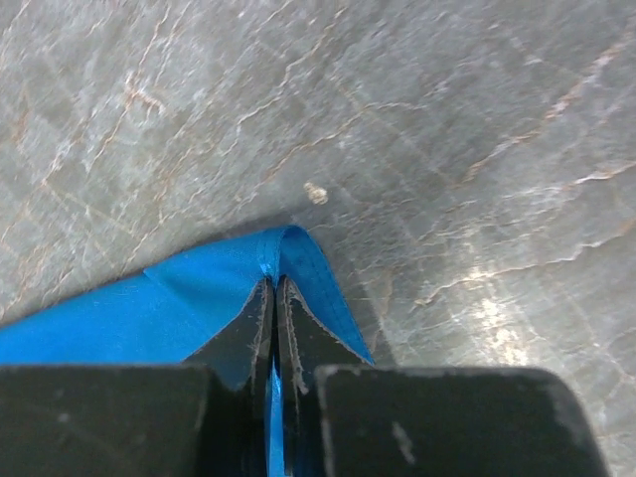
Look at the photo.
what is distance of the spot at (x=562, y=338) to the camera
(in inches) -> Around 6 in.
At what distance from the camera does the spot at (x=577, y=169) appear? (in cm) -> 15 cm, roughly.
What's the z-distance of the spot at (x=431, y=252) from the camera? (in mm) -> 162 mm.
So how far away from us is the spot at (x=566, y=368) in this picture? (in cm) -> Close to 16 cm.
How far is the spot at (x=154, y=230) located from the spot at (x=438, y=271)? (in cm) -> Roughly 12 cm.
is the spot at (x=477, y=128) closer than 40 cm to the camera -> Yes
